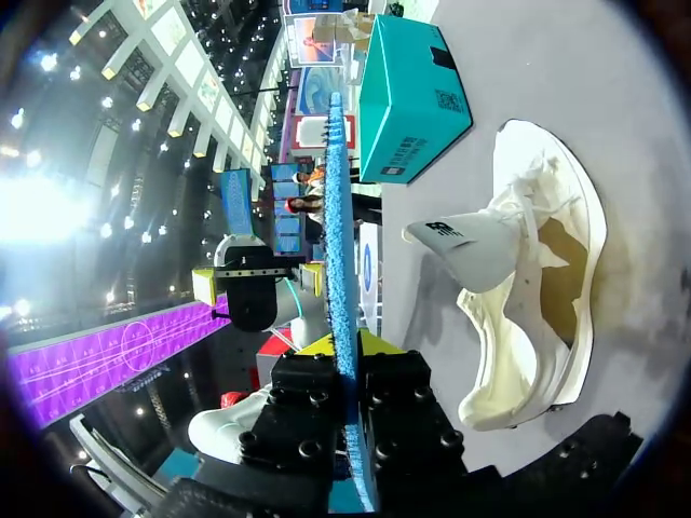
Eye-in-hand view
Depth of the point at (288, 191) from the viewer?

7.20 meters

I'm trying to tell which is farther from the camera, the point at (266, 373) or the point at (324, 57).

the point at (324, 57)

Which object lies further away from the lens, the point at (340, 68) or the point at (517, 176)?

the point at (340, 68)

camera to the point at (294, 83) distance pls

6.99 meters

How far does the camera sit from the point at (315, 394)?

0.07 meters

What distance is there between the point at (288, 191) and the point at (315, 394)?

7.66 meters

Length of the straight line joining the point at (324, 57) and the point at (294, 83)?

2.05 meters

